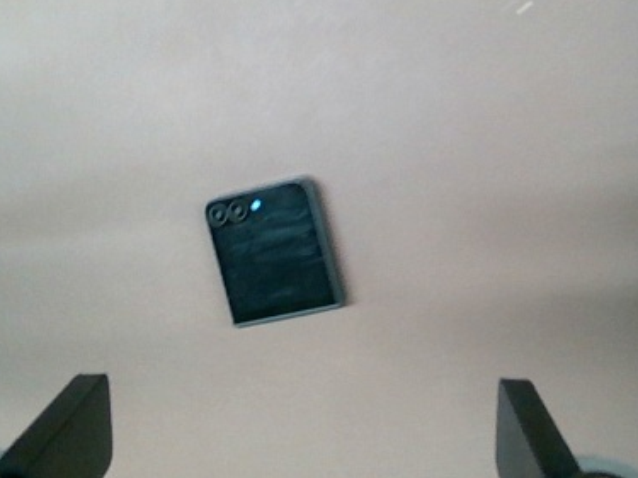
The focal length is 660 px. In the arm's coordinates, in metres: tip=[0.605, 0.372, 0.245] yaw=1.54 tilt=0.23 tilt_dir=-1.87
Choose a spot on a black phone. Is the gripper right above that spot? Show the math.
Black phone: pixel (271, 239)
Where the gripper would land: (421, 230)
Error right in the picture ≈ -0.095 m
Error up in the picture ≈ -0.007 m
Picture right, in the arm's axes = (cos(yaw), sin(yaw)) = (cos(1.54), sin(1.54)) = (0.031, 1.000)
Picture up, in the arm's axes = (-sin(yaw), cos(yaw)) = (-1.000, 0.031)
Move = error right · picture right + error up · picture up = -0.095 · (0.031, 1.000) + (-0.007) · (-1.000, 0.031) = (0.004, -0.095) m
Goal = tip + move = (0.605, 0.372) + (0.004, -0.095) = (0.609, 0.277) m
Distance to move = √(0.004² + (-0.095)²) = 0.095 m
Lined up (within 0.02 m)? 0.095 ≥ 0.02, so no
